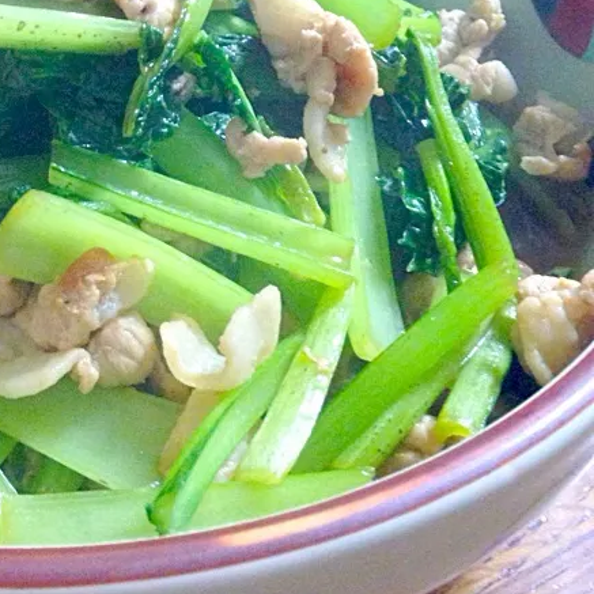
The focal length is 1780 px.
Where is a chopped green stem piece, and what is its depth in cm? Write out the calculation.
Position in the image: (133, 502)
Edges: (3, 526), (370, 477)
Span in pixels = √((370 − 3)² + (526 − 477)²) = 370 px
Actual span ≈ 4.9 cm
Depth = focal length × actual span / span in pixels = 1780 × 4.9 / 370 = 23.6 cm
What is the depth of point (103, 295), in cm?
25.3
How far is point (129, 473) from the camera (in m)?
0.245
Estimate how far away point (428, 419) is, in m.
0.251
